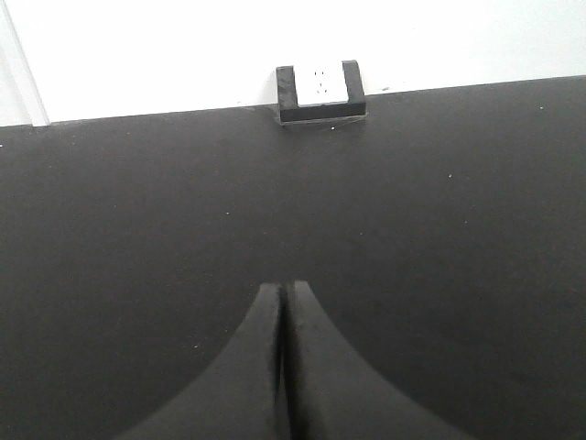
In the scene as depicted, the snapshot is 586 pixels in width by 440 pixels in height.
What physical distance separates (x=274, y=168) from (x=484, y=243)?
0.289 m

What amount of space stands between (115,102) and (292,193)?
425mm

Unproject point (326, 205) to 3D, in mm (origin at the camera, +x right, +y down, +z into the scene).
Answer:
(53, 7, 546)

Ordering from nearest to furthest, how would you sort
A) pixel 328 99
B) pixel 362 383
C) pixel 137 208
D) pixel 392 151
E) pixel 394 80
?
pixel 362 383 < pixel 137 208 < pixel 392 151 < pixel 328 99 < pixel 394 80

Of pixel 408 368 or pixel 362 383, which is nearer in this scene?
pixel 362 383

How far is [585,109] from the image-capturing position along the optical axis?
0.717m

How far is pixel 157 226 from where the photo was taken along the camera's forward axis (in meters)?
0.532

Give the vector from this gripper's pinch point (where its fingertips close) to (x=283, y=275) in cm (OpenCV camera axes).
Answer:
(0.0, 4.5, 32.8)

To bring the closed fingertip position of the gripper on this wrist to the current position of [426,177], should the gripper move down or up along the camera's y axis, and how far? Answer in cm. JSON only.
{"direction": "up", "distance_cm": 5.9}

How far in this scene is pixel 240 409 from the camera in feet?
0.210

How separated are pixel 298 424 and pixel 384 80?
806mm

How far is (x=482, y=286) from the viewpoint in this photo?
1.373 ft

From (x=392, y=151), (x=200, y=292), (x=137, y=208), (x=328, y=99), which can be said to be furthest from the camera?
(x=328, y=99)

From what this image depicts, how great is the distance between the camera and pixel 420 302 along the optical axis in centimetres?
40.7

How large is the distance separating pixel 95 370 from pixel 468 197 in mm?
432

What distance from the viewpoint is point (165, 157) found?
68.1 cm

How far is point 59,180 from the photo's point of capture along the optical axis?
639 mm

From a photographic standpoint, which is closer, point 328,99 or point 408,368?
point 408,368

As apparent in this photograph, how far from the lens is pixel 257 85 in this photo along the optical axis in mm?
817

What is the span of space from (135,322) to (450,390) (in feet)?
0.880

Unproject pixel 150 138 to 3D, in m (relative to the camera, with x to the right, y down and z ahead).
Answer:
(-0.215, -0.100, 0.737)

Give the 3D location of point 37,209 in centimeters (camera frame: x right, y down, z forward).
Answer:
(-31.2, 1.2, 57.7)

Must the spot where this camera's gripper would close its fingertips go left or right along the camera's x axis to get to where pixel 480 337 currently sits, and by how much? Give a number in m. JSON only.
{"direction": "right", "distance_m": 0.161}

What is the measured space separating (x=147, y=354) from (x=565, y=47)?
851mm

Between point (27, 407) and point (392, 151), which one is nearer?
point (27, 407)

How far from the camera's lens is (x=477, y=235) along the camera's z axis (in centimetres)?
47.9

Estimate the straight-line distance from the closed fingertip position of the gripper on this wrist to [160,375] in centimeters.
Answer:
28.3
